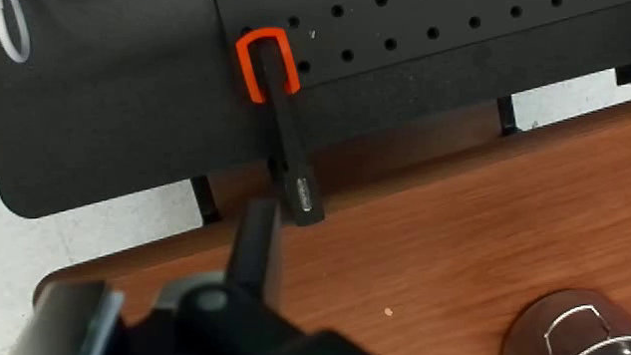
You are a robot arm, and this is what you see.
Q1. depth of the cup at x=548, y=340
Tell me briefly.
A1. Along the camera's viewing axis, the cup at x=548, y=340 is 403 millimetres out.

Q2. i need the depth for the spot at pixel x=122, y=151
Tell me briefly.
A2. Looking through the camera, the spot at pixel x=122, y=151 is about 403 millimetres away.

Q3. Estimate how far the cup at x=548, y=340 lies from the spot at pixel x=122, y=151 in the physical scene. Tell me briefly.
A3. The distance separating the spot at pixel x=122, y=151 and the cup at x=548, y=340 is roughly 256 millimetres.

Q4. Depth of the spot at pixel x=230, y=141 from the viewer? Tell me briefly.
A4. The camera is separated from the spot at pixel x=230, y=141 by 409 millimetres.

Q5. For this image, determine the depth of the spot at pixel x=560, y=72. Tell me briefly.
A5. The camera is separated from the spot at pixel x=560, y=72 by 431 millimetres.

